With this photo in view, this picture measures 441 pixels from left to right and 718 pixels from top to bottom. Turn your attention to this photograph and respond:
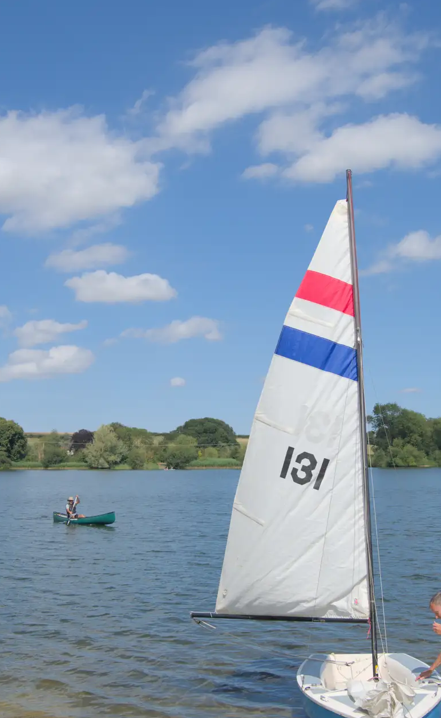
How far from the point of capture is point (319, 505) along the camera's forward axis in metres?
10.1

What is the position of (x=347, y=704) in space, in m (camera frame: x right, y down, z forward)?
(1.59, 4.32, 8.94)

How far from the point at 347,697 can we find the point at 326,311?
509cm

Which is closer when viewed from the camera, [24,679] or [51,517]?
[24,679]

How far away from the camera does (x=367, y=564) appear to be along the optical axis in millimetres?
9888

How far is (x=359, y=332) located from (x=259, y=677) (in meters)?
7.09

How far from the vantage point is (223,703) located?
11.7 meters

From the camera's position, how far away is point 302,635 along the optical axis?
16004 mm

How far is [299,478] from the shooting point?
1012 centimetres

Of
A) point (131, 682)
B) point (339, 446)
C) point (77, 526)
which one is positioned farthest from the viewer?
point (77, 526)

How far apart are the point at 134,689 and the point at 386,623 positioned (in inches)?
278

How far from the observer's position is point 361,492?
32.5 feet

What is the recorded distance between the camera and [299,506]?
33.2 ft

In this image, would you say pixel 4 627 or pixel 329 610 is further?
pixel 4 627

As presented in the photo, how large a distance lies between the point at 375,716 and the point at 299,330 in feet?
16.4

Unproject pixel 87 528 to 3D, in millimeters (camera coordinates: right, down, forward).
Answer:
(-7521, 9576, 40652)

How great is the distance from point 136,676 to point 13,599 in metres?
8.53

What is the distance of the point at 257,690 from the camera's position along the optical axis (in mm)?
12326

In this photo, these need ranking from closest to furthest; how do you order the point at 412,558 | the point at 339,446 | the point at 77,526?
the point at 339,446 → the point at 412,558 → the point at 77,526

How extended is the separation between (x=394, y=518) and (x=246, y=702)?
33.6 meters

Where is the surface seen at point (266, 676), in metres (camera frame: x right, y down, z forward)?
(0.84, 5.84, 13.16)

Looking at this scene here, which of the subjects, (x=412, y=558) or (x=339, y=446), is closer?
(x=339, y=446)

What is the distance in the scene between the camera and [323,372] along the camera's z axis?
397 inches
